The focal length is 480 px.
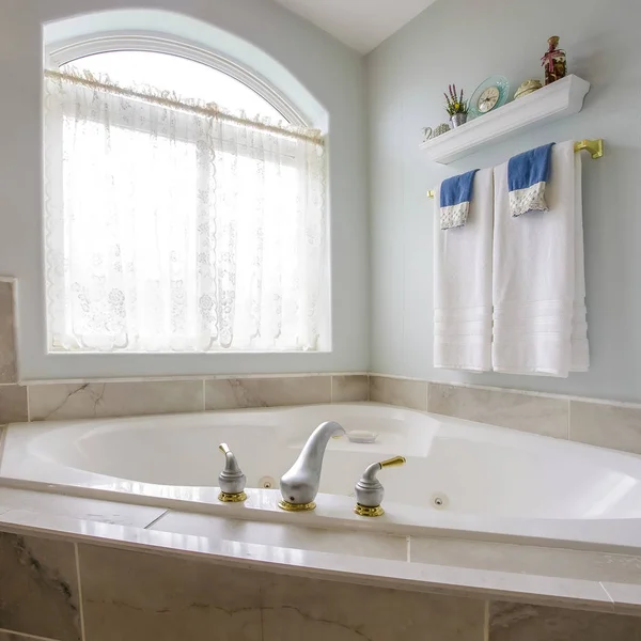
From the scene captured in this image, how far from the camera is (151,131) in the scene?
77.5 inches

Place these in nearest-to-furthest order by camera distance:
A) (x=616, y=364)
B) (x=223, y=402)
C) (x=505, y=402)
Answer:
(x=616, y=364)
(x=505, y=402)
(x=223, y=402)

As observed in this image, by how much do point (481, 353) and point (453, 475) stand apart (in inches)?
17.4

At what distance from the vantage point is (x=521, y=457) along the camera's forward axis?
1.53 metres

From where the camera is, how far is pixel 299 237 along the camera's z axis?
91.8 inches

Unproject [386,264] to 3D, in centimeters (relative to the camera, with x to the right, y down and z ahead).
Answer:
(32, -27, 236)

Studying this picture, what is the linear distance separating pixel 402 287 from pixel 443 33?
1.10m

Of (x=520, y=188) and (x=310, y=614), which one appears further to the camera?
(x=520, y=188)

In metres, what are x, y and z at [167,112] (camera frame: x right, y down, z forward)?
(-0.64, -0.86, 2.00)

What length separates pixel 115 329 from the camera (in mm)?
1887

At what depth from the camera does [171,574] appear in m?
0.74

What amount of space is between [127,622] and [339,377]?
1.63 m

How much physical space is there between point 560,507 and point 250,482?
41.0 inches

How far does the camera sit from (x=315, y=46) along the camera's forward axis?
236 cm

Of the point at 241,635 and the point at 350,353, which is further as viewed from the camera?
the point at 350,353

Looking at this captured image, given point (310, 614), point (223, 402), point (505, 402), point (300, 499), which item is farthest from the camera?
point (223, 402)

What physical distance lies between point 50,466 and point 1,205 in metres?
1.04

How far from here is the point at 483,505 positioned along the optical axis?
1572 millimetres

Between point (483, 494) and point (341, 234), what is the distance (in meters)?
1.37

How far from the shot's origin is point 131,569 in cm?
76

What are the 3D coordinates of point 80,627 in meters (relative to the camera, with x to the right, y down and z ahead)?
(-0.40, 0.51, 0.81)

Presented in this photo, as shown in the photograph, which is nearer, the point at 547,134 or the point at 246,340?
the point at 547,134

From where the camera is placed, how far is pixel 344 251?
2422mm
